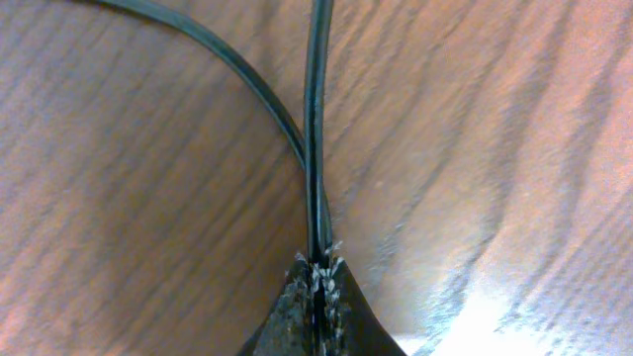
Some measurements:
<question>What's the distance to the spot at pixel (415, 60) from the camera position?
A: 28 millimetres B: 100 millimetres C: 190 millimetres D: 53 millimetres</question>
<answer>B: 100 millimetres</answer>
<question>What's the distance to the spot at pixel (595, 189) from the camera position?
A: 158 millimetres B: 101 millimetres</question>
<answer>B: 101 millimetres</answer>
<question>What's the distance to the spot at pixel (589, 240) from the camera position?
A: 100 millimetres B: 172 millimetres</question>
<answer>A: 100 millimetres</answer>
